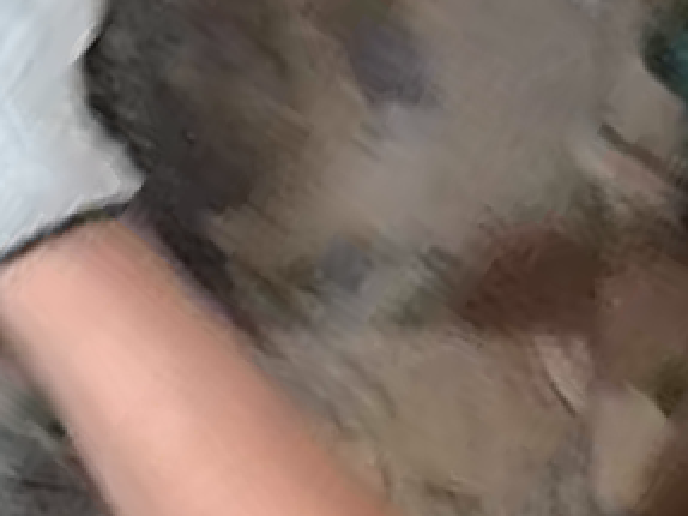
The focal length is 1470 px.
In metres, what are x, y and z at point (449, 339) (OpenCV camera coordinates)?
(0.097, 0.076, 1.366)

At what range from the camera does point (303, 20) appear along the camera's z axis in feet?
4.543

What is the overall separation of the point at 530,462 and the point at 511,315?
0.137 meters

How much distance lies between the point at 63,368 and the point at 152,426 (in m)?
0.024

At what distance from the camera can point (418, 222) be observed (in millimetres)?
1372

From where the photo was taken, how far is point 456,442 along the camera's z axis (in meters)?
1.374

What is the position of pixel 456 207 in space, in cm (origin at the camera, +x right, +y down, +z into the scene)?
(10.4, -4.6, 137.2)

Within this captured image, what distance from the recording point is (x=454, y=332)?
4.485 ft

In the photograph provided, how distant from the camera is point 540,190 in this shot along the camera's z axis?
136.0 centimetres

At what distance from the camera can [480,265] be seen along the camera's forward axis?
4.467ft

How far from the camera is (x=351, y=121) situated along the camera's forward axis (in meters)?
1.374

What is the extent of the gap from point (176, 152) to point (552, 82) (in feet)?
1.172

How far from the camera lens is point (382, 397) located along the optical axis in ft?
4.505

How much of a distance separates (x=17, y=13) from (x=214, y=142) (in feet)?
3.537

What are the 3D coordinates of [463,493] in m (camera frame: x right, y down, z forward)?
(0.112, 0.220, 1.377)

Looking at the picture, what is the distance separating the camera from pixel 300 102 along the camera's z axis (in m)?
1.374
